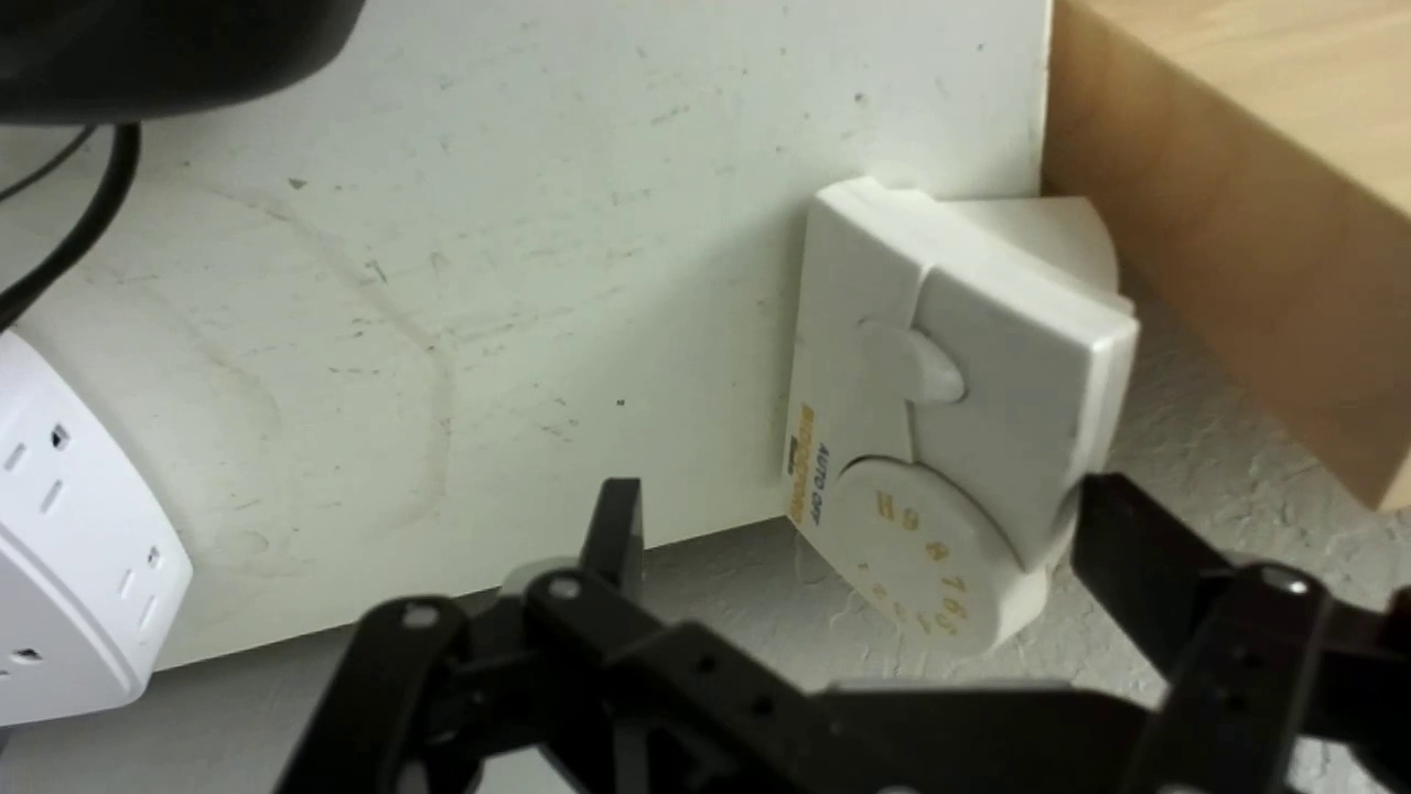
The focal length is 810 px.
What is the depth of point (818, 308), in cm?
18.9
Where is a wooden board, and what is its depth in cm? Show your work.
Position in the image: (423, 310)
Edge pixels: (75, 383), (1040, 143)
Span in the image = √((1040 − 75)² + (383 − 143)²) = 994 px
Real span ≈ 22.9 cm
Depth = focal length × real span ÷ span in the image = 810 × 22.9 ÷ 994 = 18.7 cm
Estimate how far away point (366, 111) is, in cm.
15.7
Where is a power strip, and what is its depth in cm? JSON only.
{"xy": [95, 566], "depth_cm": 18.8}
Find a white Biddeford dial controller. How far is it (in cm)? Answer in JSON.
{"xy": [967, 338], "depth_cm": 15.6}
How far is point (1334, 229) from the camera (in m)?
0.132
